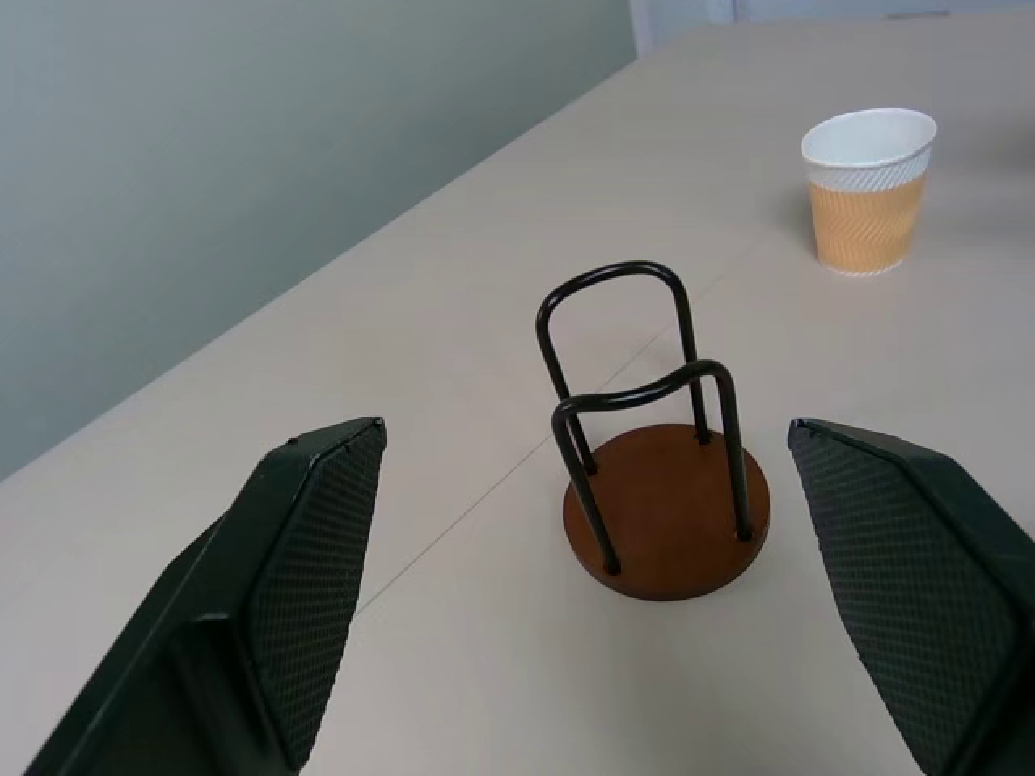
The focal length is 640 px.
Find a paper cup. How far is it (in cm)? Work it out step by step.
Position in the image: (878, 219)
Endpoints: (869, 110), (869, 274)
Apparent span = 274 - 110 = 164 px
Actual span ~ 10.0 cm
Distance from the camera = focal length * actual span / apparent span = 640 * 10.0 / 164 = 39.0 cm
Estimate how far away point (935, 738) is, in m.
0.07
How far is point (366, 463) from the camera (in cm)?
9.4
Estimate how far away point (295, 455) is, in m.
0.08
